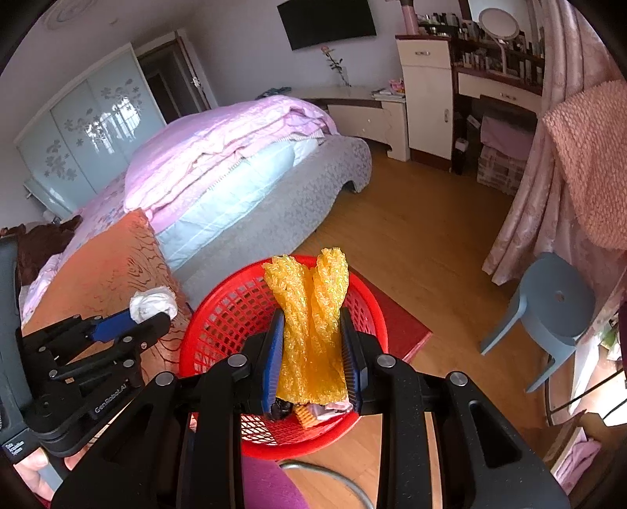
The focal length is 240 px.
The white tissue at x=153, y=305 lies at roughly 15 cm from the camera.
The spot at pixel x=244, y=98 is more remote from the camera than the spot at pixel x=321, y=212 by 171 cm.
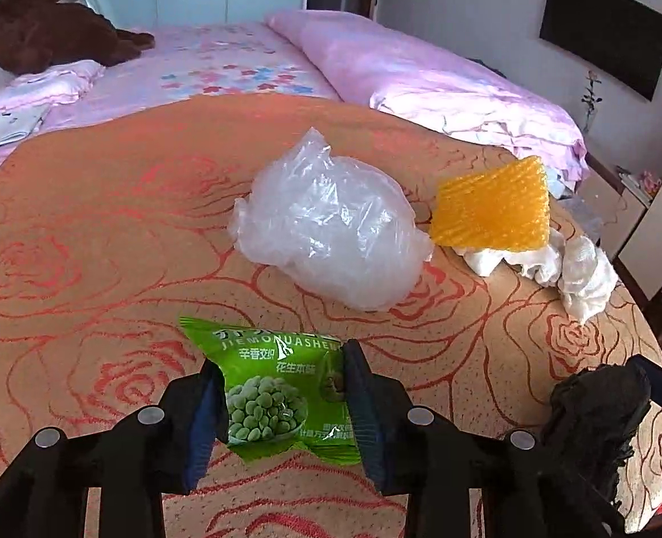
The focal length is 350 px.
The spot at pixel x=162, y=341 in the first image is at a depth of 22 cm.
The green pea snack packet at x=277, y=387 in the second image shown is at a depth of 10 cm.
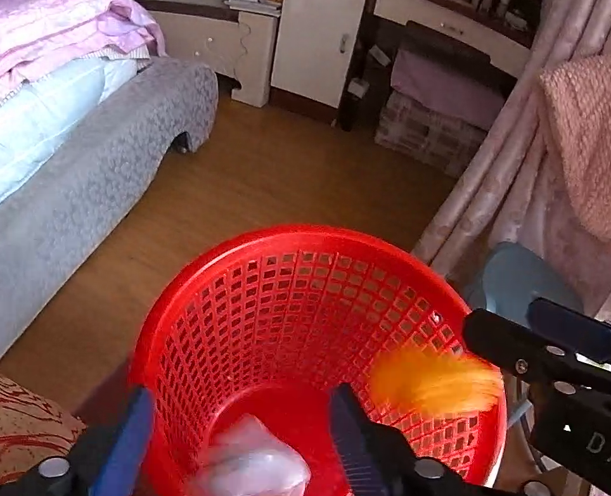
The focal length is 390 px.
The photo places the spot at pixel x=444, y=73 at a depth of 125 cm.
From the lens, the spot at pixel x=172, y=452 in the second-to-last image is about 6 cm away.
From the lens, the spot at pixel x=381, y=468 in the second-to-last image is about 7 cm away.
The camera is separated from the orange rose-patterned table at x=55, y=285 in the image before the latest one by 15 cm.
